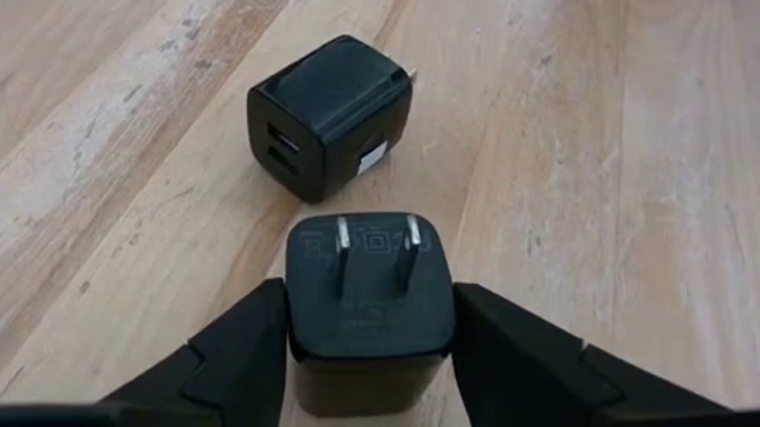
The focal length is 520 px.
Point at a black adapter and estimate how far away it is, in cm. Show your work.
Position in the image: (330, 107)
Opposite edges: (260, 162), (399, 66)
Size in pixels = √((399 - 260)² + (162 - 66)²) = 169 px
Actual size ≈ 4.9 cm
Depth = focal length · actual size / size in pixels = 520 · 4.9 / 169 = 15.1 cm
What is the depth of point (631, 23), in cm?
22.5
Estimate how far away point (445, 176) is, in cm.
16.7
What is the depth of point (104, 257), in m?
0.143
